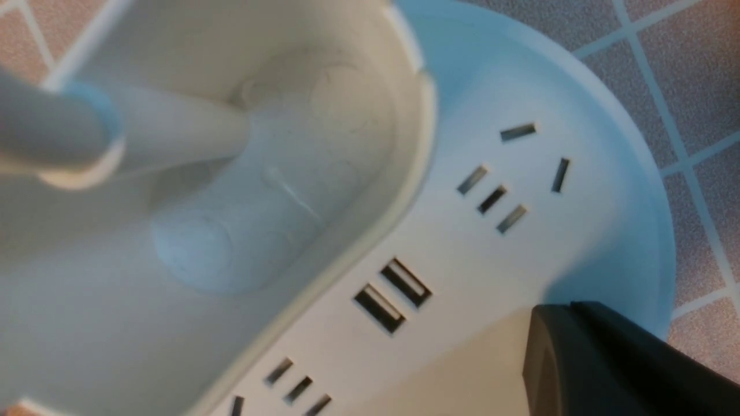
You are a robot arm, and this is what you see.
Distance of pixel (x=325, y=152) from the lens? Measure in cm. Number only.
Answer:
12.2
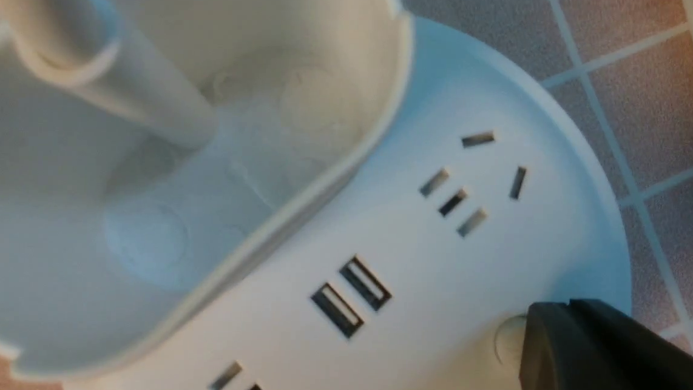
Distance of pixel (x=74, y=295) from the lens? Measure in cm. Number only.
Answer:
9.8
